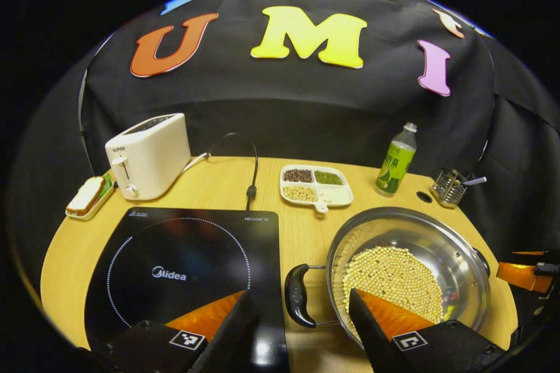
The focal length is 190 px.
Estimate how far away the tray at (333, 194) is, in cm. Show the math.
Physical size: about 16.4 cm
Edges: (280, 183), (352, 193)
Size in pixels = sqrt((352 - 280)^2 + (193 - 183)^2) = 73 px
Depth = focal length * physical size / size in pixels = 190 * 16.4 / 73 = 42.7 cm
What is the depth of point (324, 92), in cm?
47.5
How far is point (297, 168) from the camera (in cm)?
48.9
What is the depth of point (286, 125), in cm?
54.3
